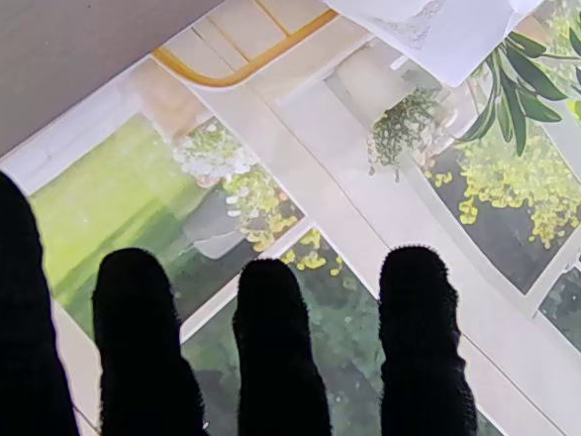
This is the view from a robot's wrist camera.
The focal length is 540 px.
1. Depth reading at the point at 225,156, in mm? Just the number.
508
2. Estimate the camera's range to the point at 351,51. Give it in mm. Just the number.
565
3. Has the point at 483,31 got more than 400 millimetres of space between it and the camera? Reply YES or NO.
YES
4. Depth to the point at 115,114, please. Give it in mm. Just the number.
499
